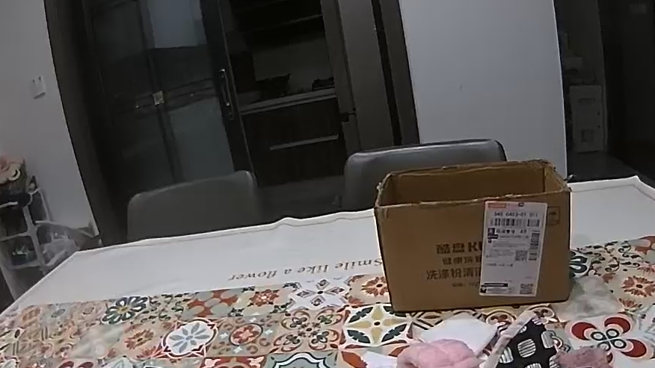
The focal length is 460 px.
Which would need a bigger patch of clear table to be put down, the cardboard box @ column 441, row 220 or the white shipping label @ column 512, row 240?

The cardboard box

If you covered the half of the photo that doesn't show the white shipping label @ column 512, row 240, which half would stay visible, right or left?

Right

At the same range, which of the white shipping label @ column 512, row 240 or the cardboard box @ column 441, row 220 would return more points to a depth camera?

The cardboard box

